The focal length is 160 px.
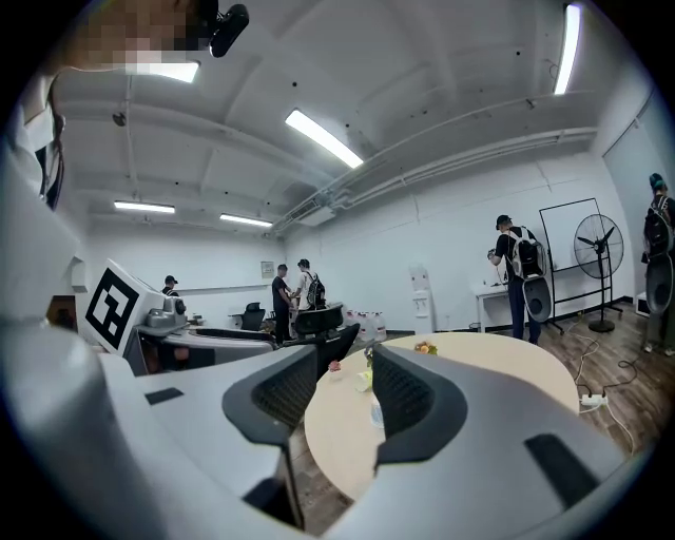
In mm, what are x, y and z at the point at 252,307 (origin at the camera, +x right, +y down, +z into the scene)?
(-1584, 703, 2567)

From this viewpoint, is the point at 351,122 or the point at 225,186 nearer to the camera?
the point at 351,122

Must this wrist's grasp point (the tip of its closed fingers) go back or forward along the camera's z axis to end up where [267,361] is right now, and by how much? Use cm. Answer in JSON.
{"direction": "back", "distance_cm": 3.4}

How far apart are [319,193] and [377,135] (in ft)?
5.05

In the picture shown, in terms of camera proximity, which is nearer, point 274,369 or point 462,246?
point 274,369

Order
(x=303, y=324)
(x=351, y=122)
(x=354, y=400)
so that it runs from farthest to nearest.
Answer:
(x=351, y=122) → (x=303, y=324) → (x=354, y=400)

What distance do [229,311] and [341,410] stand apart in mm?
4403

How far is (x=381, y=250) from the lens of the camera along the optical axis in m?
3.20

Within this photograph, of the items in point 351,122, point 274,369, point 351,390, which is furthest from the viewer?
point 351,122

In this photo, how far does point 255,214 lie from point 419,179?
147.00 inches

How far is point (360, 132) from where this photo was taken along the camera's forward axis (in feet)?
7.33

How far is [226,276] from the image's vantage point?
372.9 centimetres

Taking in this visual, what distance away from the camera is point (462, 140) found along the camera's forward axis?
6.324ft

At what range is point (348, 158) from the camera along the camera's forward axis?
1950 mm

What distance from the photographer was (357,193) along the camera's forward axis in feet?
10.68

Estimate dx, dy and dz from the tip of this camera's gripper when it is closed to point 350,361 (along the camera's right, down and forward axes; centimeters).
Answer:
(5.3, 45.4, 68.5)

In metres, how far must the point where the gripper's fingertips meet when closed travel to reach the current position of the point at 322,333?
0.90

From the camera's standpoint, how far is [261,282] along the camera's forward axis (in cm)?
448.7

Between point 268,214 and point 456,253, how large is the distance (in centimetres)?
428.1

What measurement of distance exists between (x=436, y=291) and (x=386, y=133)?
292.8 cm

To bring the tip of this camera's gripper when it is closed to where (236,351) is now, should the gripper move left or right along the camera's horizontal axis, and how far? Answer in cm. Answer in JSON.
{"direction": "left", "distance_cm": 8.0}

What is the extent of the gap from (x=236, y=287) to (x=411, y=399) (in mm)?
4846

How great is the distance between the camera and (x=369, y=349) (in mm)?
619

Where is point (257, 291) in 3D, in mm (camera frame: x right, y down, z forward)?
(-2483, 704, 4358)

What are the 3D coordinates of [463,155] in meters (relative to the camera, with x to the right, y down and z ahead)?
(1.818, -1.683, 1.744)

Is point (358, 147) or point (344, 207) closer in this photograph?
point (358, 147)

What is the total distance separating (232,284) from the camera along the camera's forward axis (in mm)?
3828
